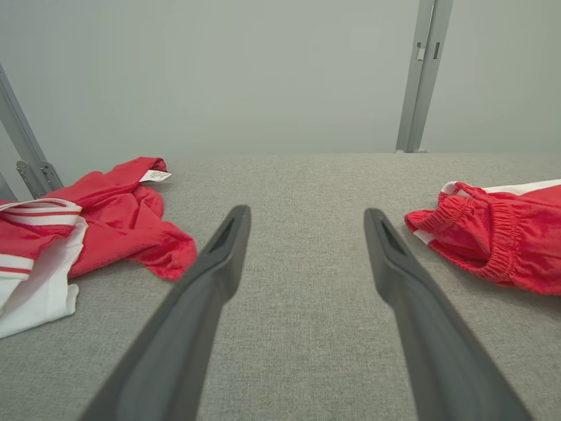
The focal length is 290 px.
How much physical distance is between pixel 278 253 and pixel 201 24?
1.817 ft

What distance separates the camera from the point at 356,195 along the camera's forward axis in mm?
325

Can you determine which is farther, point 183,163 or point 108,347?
point 183,163

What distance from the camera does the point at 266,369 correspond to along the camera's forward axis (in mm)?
184

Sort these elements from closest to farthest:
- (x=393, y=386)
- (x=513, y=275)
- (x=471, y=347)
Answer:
(x=471, y=347), (x=393, y=386), (x=513, y=275)

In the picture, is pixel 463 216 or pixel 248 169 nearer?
pixel 463 216

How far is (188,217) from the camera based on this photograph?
0.31 meters

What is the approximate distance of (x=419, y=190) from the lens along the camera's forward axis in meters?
0.33

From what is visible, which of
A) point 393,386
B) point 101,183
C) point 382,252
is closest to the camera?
point 382,252

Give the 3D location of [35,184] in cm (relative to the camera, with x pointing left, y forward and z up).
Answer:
(65.1, 77.4, 6.9)

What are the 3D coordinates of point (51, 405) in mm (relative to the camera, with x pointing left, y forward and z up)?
(141, 178, -120)

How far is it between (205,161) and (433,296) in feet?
1.35

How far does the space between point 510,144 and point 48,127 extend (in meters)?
1.18

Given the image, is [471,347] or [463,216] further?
[463,216]

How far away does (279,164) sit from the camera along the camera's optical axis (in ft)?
1.36

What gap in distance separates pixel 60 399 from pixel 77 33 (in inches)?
27.68

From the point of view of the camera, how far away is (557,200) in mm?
217

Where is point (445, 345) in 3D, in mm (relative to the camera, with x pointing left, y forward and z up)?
(-34, 57, -28)

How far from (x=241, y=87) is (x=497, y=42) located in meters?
0.58

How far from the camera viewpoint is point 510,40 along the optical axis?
0.56m

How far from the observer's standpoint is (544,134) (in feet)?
2.22

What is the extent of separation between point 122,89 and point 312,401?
2.404 ft

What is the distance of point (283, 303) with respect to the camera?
0.22 metres
